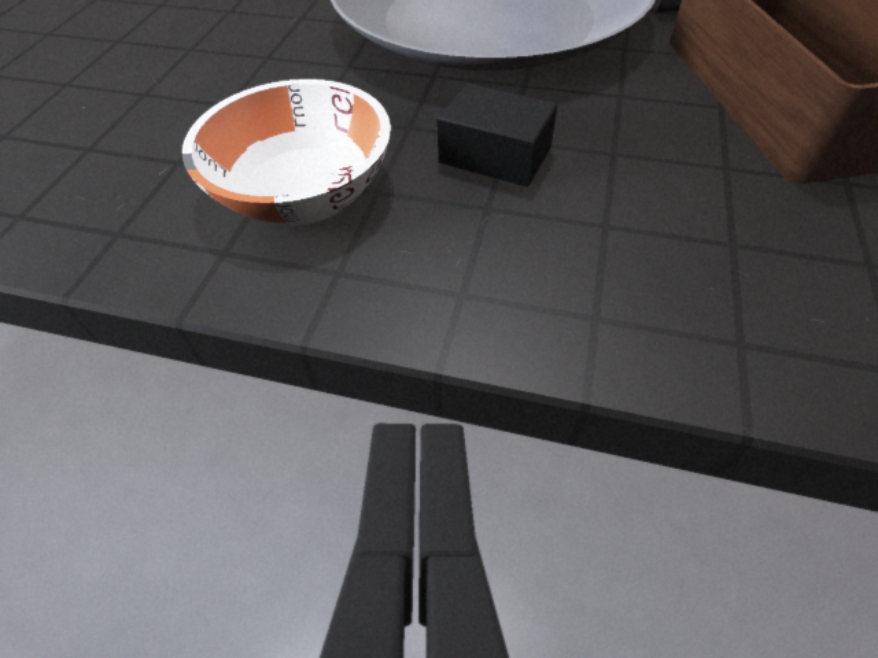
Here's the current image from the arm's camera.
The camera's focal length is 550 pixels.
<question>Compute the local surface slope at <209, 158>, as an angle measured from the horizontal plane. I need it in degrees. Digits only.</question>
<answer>63</answer>
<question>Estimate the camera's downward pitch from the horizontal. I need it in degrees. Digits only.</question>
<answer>53</answer>
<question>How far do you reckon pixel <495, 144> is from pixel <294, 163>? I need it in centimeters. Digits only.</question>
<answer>9.3</answer>
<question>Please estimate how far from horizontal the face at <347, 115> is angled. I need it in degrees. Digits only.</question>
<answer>61</answer>
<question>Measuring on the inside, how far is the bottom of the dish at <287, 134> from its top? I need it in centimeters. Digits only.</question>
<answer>2.4</answer>
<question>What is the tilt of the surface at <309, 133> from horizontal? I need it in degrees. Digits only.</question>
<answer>51</answer>
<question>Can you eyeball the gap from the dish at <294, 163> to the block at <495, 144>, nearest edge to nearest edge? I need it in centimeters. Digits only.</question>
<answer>2.1</answer>
